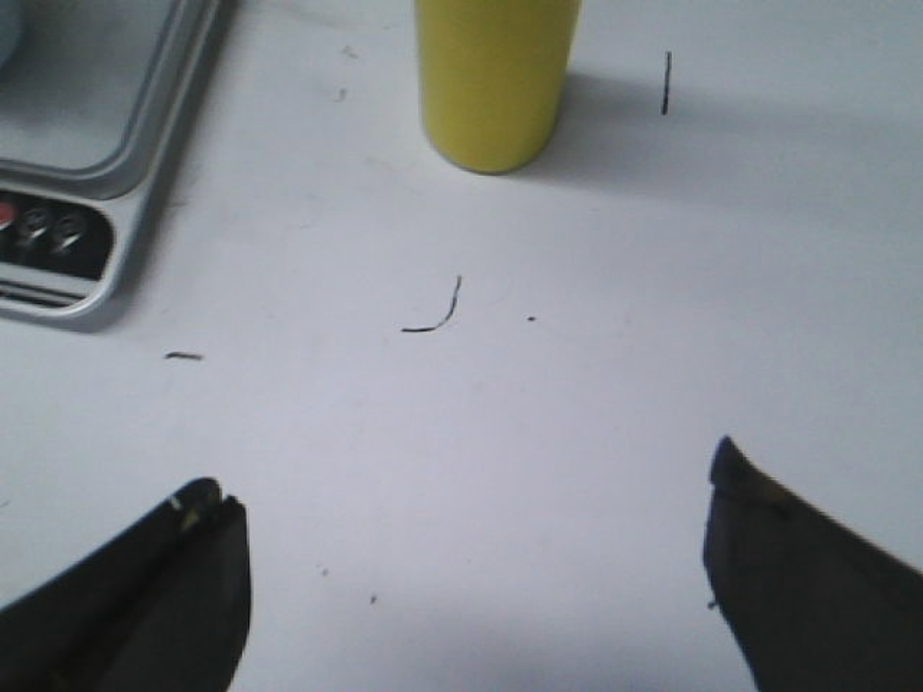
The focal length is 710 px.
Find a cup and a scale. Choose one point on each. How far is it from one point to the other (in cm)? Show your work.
Cup: pixel (492, 54), depth ≈ 25.9 cm
Scale: pixel (104, 75), depth ≈ 30.1 cm
Difference across the image ≈ 16.1 cm
Depth difference = 30.1 - 25.9 = 4.2 cm
Total distance = √(difference across the image² + depth difference²) = √(16.1² + 4.2²) = 16.6 cm
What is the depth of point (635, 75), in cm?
35.5
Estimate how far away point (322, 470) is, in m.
0.285
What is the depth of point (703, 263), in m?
0.320
